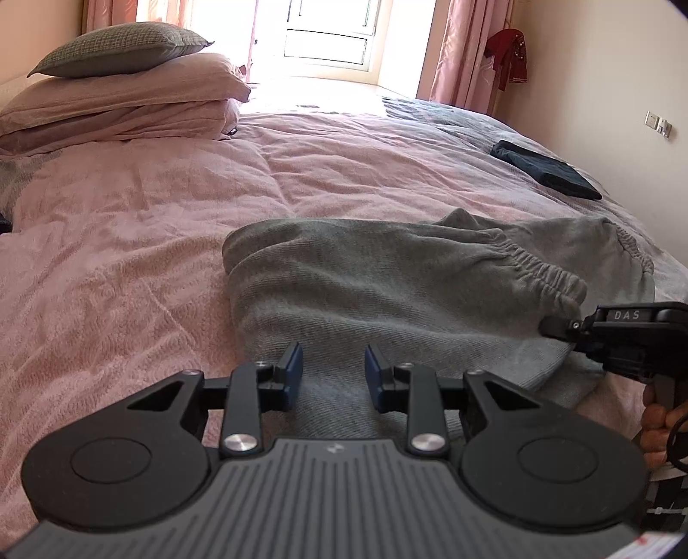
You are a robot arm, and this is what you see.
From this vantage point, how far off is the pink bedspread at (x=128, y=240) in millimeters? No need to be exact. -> ~275 millimeters
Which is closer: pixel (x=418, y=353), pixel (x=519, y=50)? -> pixel (x=418, y=353)
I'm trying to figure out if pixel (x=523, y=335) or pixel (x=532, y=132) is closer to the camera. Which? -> pixel (x=523, y=335)
